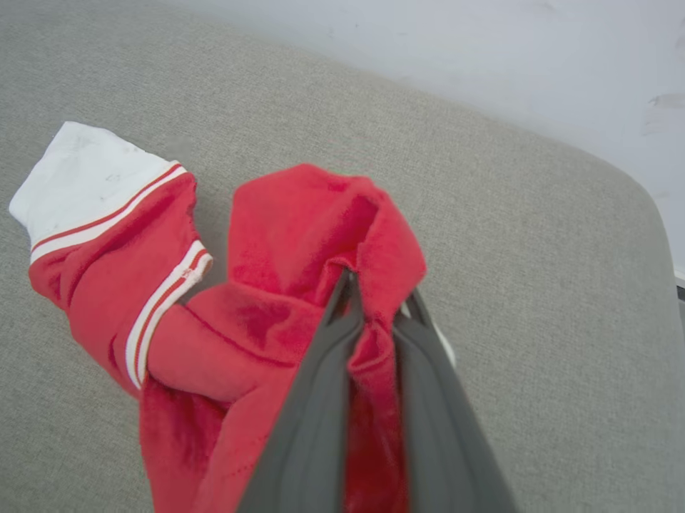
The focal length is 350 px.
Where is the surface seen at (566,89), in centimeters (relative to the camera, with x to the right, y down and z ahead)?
(31.6, -23.7, 45.7)

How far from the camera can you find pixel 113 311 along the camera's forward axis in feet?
0.63

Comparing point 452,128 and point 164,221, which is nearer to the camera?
point 164,221

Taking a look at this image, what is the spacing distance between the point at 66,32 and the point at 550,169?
0.53 m

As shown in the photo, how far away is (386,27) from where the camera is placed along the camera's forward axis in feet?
1.61

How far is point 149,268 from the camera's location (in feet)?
0.67

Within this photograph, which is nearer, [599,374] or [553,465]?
[553,465]

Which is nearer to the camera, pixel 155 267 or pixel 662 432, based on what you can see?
pixel 155 267

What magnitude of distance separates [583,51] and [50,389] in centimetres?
63.0

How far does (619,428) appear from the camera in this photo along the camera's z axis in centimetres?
23.5

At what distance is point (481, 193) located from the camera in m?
0.32

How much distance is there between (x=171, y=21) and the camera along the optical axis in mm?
401

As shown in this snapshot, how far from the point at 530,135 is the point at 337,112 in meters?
0.23

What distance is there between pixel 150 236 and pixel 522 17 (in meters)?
0.49

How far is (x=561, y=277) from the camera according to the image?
28.4cm

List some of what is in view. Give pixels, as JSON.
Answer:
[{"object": "red cloth", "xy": [316, 235]}]

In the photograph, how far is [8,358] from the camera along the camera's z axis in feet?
0.75

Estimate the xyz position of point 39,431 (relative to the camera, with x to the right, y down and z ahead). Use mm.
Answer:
(-180, 104, 214)
